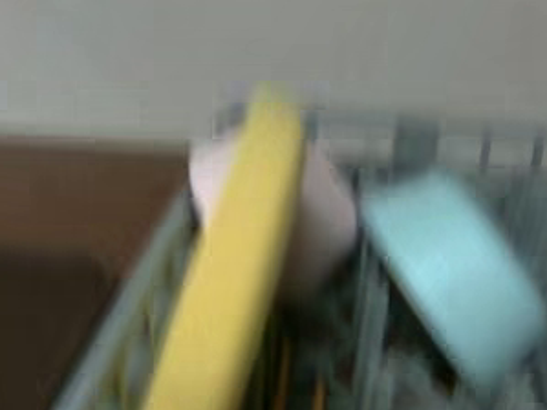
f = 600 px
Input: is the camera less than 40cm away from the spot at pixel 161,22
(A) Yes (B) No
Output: B
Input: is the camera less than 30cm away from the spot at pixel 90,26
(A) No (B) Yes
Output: A
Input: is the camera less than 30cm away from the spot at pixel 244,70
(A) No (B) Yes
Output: A
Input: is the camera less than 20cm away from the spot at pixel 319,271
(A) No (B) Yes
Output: A
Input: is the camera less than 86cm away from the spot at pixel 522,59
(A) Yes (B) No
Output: A
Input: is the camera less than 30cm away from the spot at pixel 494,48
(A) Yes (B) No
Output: B
